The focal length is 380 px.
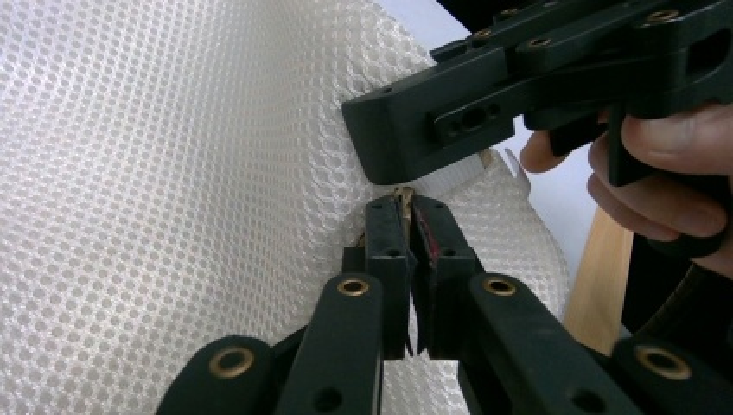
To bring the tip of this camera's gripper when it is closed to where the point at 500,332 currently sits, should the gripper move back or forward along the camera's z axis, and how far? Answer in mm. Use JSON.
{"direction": "back", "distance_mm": 53}

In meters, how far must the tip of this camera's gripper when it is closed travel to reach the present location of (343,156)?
0.037

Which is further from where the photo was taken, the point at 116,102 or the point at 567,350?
the point at 116,102

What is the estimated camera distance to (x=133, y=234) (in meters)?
0.151

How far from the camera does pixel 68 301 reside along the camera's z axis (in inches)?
5.26

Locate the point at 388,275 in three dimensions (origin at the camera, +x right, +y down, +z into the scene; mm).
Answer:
(5, 14, 80)

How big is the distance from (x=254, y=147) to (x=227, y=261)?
0.166 feet

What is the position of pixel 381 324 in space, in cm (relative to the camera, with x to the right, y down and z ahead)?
(0.2, 2.0, 6.4)

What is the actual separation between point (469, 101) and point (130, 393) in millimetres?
152

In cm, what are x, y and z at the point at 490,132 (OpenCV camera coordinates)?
(3.6, -2.2, 10.9)

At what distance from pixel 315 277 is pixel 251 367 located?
2.85 inches

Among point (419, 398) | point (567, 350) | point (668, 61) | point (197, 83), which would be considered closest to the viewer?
point (567, 350)

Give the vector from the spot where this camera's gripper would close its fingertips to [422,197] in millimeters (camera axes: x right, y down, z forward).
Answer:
(7, -10, 0)

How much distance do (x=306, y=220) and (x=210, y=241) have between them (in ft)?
0.168

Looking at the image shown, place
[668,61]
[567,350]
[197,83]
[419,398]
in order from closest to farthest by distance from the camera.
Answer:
[567,350] → [668,61] → [419,398] → [197,83]

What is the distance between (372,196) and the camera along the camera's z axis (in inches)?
5.02

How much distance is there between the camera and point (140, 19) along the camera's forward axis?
0.165m

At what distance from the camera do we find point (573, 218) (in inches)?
11.24

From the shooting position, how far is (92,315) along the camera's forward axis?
0.135 m

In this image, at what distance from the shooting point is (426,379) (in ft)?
0.414

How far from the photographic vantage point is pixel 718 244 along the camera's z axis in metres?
0.143

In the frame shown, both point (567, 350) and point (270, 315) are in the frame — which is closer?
point (567, 350)

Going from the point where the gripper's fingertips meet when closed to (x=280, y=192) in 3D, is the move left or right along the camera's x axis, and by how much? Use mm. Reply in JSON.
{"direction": "left", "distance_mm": 44}

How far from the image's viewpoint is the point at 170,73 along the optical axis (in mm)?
171

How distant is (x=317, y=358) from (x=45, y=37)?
180 millimetres

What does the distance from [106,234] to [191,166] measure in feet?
0.141
